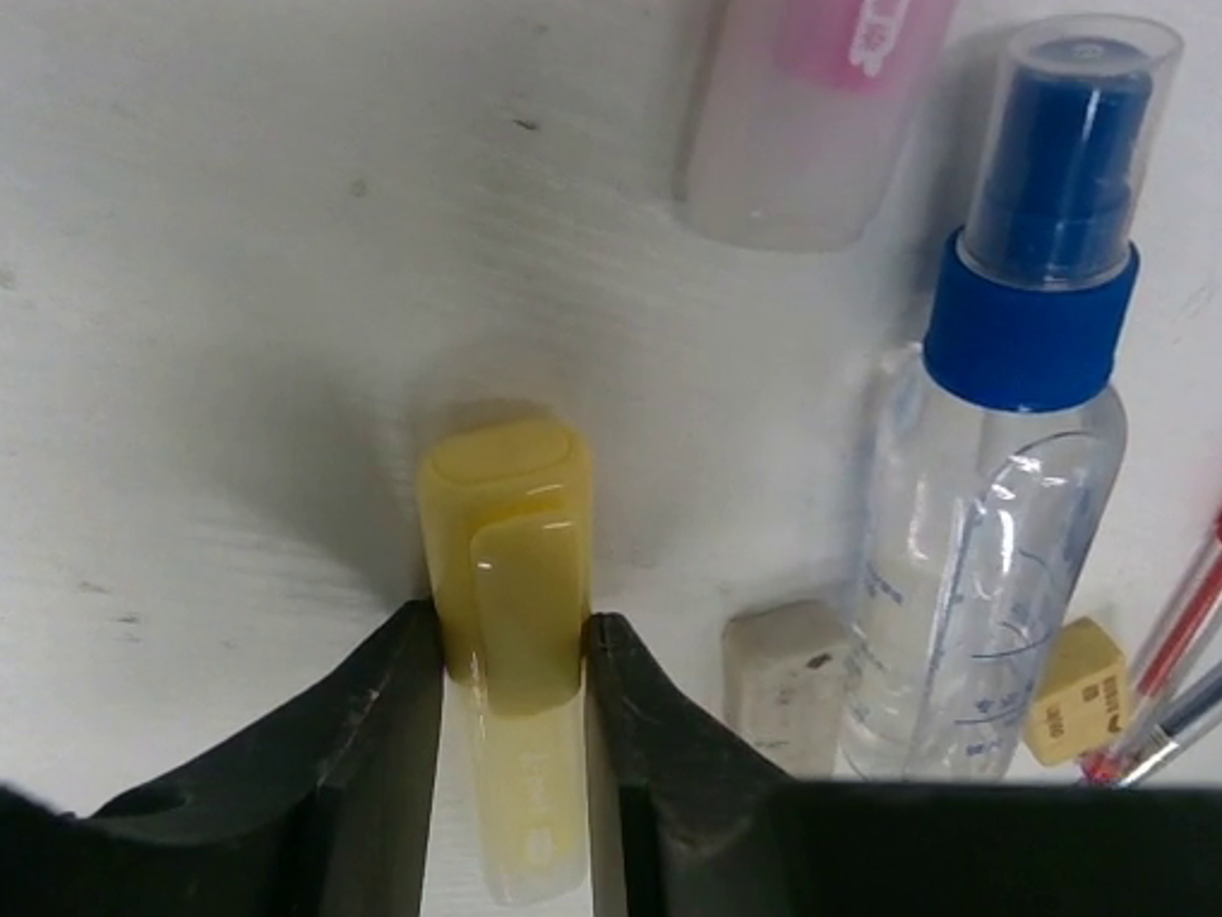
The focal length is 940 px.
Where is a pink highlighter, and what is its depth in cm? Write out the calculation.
Pixel: (839, 13)
Edge pixels: (718, 50), (916, 101)
Apparent size = √((916 - 718)² + (101 - 50)²) = 204 px
Actual size ≈ 2.2 cm
Depth = focal length · actual size / apparent size = 940 · 2.2 / 204 = 10.1 cm
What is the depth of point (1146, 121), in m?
0.098
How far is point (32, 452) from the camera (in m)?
0.114
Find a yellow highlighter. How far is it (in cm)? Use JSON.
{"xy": [502, 490], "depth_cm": 12.1}
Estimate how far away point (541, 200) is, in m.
0.108
